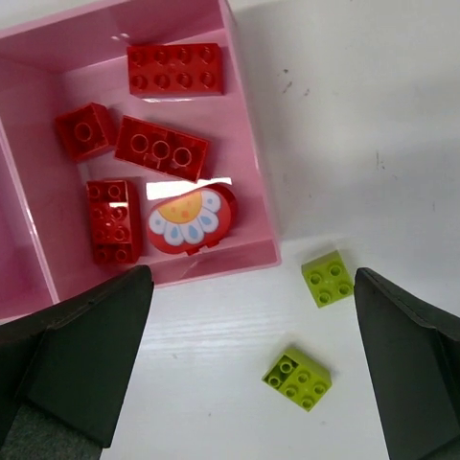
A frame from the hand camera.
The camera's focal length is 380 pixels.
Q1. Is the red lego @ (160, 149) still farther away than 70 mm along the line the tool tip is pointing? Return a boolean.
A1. true

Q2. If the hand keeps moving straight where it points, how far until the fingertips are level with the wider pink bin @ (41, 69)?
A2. 172 mm

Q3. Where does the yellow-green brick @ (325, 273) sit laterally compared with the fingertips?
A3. right: 49 mm

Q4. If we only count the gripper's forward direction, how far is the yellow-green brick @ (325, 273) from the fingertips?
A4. 74 mm

